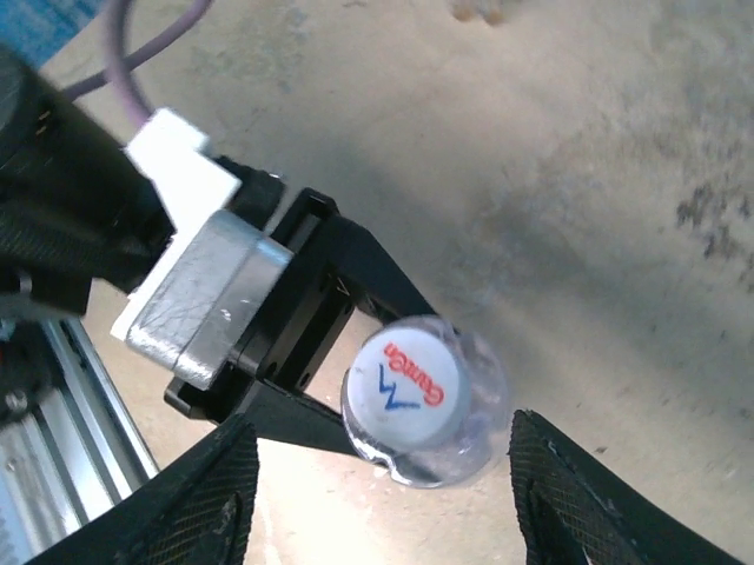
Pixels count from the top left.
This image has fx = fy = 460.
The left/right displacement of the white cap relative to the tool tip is 0.6cm to the right.
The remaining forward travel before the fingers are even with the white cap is 2.4cm.
